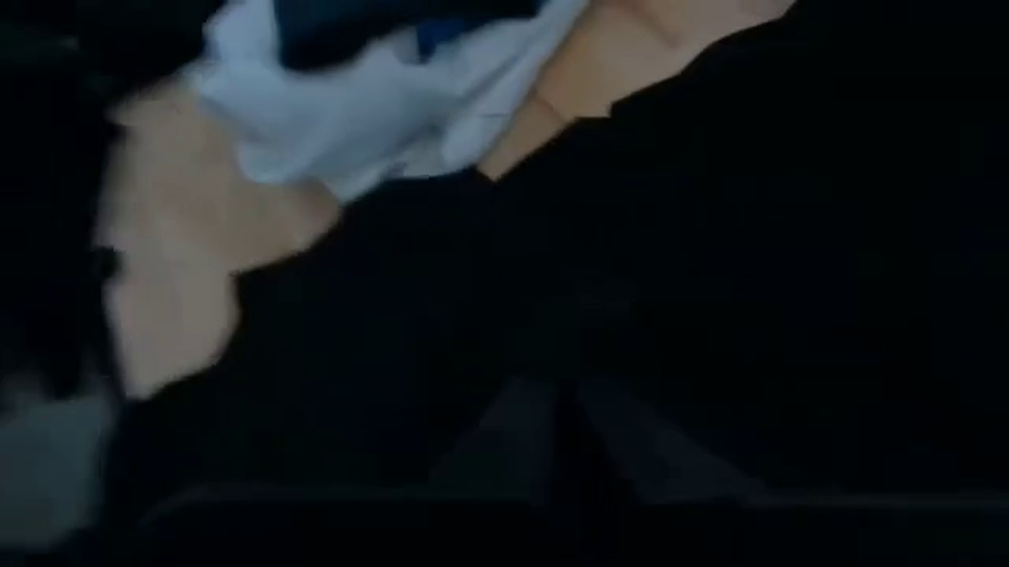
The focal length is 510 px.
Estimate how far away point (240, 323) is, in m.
0.327
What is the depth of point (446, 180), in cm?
29.3
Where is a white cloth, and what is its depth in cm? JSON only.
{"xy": [372, 120], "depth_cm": 27.9}
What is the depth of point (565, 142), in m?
0.282
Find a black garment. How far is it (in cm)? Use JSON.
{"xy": [327, 29], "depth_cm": 26.4}
